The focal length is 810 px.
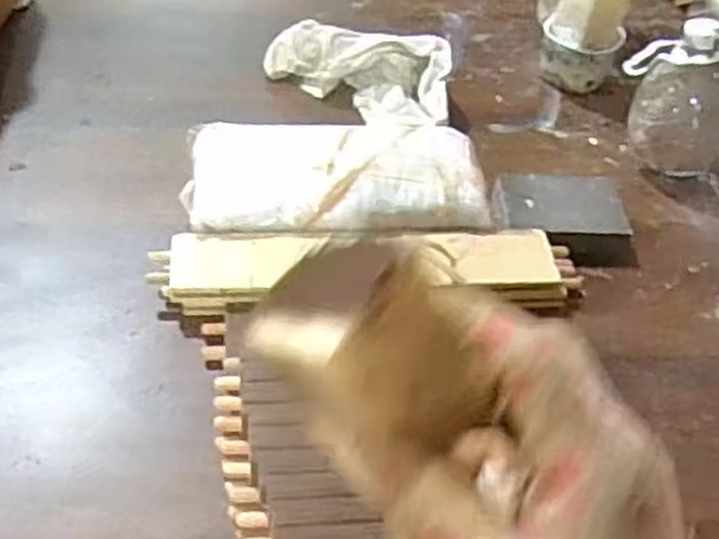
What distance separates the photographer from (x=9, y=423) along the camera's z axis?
51.0cm

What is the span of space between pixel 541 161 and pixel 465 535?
54.0 cm

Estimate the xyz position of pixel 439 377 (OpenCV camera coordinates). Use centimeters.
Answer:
(2.6, 3.5, 26.4)

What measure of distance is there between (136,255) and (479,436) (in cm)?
42.2

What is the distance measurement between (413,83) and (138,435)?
41.1cm

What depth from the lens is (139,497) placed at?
0.49 m

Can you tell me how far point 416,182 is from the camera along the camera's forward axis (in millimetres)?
622

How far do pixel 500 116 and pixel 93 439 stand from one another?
0.48 meters

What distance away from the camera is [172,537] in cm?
48.0

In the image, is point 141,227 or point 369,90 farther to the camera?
point 369,90

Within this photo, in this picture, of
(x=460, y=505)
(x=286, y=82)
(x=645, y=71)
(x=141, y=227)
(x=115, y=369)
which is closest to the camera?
(x=460, y=505)

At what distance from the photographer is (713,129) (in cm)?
70.3

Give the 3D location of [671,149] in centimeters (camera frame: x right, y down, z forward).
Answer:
(27.0, -10.3, 71.4)

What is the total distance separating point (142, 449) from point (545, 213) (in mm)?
357

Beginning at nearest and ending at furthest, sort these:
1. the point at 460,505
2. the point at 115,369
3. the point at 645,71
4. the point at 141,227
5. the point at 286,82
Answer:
the point at 460,505, the point at 115,369, the point at 141,227, the point at 645,71, the point at 286,82

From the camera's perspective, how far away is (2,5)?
0.77 metres

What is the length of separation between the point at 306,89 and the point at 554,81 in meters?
0.25

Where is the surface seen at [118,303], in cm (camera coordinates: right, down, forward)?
(-17.5, 2.5, 58.3)

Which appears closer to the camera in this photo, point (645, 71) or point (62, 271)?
point (62, 271)

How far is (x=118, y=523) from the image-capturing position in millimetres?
481

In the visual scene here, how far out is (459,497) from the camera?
0.24m

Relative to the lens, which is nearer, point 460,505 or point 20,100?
point 460,505

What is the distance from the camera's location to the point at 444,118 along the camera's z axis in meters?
0.70
